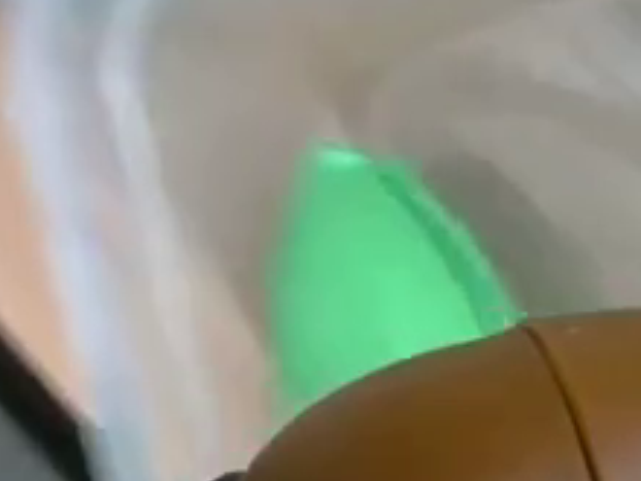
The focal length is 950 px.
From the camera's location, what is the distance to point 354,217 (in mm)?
175

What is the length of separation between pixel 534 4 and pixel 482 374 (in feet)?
0.40

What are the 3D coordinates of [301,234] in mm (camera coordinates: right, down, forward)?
(-3, -1, 178)

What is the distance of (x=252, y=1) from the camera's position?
17.6 centimetres

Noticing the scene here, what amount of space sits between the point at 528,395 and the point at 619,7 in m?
0.12

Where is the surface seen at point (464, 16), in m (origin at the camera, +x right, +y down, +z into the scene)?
(0.029, -0.044, 0.190)

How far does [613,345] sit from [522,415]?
12 mm

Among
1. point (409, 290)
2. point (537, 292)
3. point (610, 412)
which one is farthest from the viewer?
point (537, 292)

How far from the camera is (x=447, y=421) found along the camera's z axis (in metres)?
0.08

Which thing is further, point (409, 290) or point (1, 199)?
point (1, 199)

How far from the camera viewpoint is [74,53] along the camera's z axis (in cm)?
17.3

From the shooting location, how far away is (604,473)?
0.234 feet

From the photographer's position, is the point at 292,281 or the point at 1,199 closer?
the point at 292,281

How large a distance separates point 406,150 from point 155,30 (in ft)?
0.18

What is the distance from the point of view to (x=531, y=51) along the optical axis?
7.36 inches

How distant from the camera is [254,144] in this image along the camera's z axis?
7.94 inches

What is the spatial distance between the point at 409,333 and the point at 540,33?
66 mm

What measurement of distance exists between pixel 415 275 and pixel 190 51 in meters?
0.06

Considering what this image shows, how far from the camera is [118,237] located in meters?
0.19

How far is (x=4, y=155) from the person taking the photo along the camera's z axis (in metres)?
0.28

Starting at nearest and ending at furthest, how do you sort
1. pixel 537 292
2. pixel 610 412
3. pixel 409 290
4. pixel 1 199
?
pixel 610 412 → pixel 409 290 → pixel 537 292 → pixel 1 199

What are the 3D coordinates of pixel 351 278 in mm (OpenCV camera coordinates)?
(6, 7, 171)

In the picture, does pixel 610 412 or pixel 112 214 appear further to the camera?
pixel 112 214
